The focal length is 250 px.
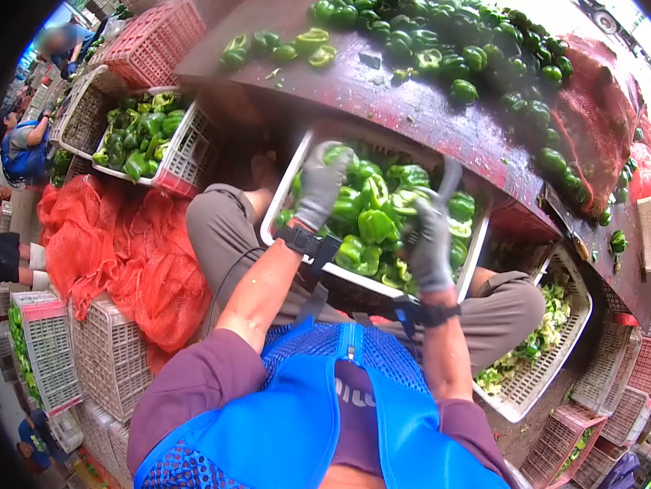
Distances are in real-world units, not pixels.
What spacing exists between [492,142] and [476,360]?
1.700 feet

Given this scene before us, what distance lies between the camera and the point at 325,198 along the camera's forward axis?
1.245 feet

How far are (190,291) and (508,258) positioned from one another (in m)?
1.170

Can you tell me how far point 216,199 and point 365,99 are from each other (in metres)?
0.408

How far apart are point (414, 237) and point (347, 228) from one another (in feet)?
0.875

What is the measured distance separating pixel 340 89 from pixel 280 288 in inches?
18.97

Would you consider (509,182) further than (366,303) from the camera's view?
No

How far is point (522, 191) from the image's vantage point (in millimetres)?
473

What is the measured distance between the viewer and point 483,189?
531 millimetres

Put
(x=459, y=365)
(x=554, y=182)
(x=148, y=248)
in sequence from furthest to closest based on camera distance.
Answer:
(x=148, y=248), (x=554, y=182), (x=459, y=365)

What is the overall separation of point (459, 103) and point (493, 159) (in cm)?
17.2

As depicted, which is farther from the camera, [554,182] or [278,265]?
[554,182]

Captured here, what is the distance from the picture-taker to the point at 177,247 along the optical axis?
32.16 inches

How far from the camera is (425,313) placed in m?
0.356

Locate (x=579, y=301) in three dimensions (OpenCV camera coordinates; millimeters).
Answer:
(897, 186, 523)

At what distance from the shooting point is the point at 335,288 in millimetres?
829

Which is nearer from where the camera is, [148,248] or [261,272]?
[261,272]

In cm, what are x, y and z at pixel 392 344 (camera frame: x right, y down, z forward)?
(8.7, 13.2, 30.5)

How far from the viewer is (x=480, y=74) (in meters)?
0.460

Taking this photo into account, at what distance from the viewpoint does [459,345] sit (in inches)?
12.61

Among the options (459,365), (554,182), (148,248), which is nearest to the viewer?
(459,365)

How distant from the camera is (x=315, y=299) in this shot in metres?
0.461

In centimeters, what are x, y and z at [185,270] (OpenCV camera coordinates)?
(-51.3, 8.6, 81.1)
